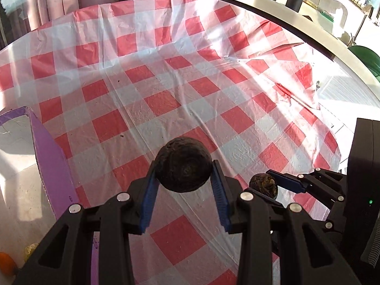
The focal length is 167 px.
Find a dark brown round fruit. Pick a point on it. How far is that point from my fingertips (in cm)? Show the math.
Where the fingertips would meet: at (185, 168), depth: about 13.1 cm
Dark brown round fruit: at (183, 163), depth: about 10.3 cm
Ahead = object depth - fingertip depth = 10.3 - 13.1 = -2.8 cm
Right of the fingertips: about -0.1 cm
Down from the fingertips: about -1.1 cm
Distance = sqrt(ahead^2 + right^2 + down^2) = sqrt((-2.8)^2 + (-0.1)^2 + (-1.1)^2) = 3.0 cm
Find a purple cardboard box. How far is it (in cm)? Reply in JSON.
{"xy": [50, 163], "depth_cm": 14.0}
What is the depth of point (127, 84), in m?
0.350
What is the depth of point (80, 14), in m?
0.242
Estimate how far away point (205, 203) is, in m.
0.226
